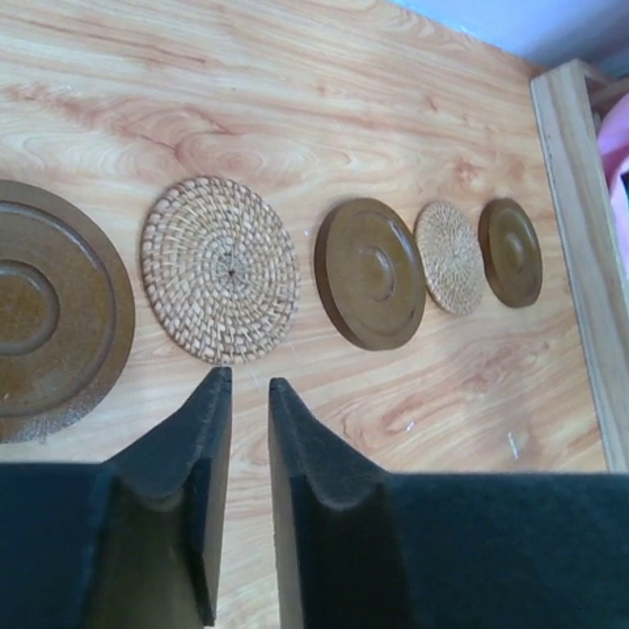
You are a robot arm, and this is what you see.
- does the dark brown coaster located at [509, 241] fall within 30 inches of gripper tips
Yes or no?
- yes
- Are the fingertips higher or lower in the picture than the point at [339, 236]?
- lower
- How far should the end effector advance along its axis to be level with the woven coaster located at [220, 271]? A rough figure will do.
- 5 inches
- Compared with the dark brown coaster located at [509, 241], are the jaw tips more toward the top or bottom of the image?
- bottom
